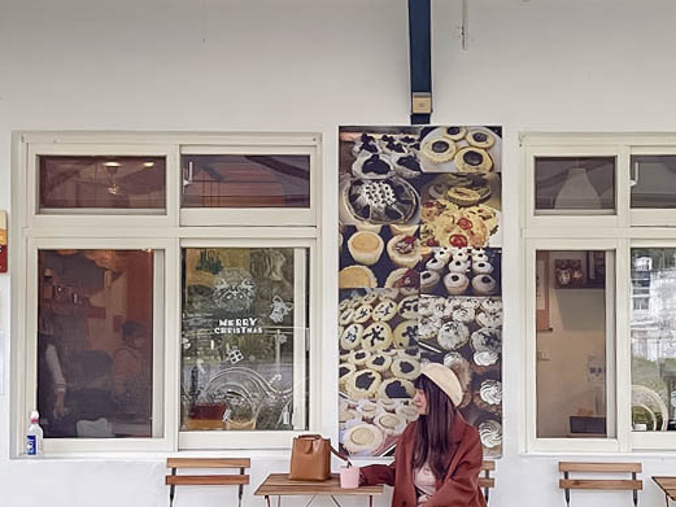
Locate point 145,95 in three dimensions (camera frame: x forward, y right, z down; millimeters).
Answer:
(5957, -1094, -907)

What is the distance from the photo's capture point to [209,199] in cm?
605

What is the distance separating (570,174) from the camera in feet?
19.3

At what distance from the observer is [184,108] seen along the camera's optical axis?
5938mm

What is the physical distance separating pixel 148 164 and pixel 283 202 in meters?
0.82

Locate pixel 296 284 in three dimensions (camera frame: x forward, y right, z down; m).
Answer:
(6.04, -0.24, 0.18)

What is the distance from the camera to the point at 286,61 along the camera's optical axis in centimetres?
590

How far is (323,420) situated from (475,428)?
0.88 meters

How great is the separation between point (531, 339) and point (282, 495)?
1647 millimetres

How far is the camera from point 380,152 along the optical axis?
5.83 metres

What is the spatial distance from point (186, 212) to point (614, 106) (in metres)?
2.54

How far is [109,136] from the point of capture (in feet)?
19.8

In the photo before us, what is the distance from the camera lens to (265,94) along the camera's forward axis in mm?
5899

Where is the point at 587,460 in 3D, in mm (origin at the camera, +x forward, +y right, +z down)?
(5669, 1400, 1167)

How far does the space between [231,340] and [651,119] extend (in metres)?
2.74

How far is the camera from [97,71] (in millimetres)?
5972

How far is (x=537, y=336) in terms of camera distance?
5.86 m

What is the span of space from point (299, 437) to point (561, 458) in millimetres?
1483
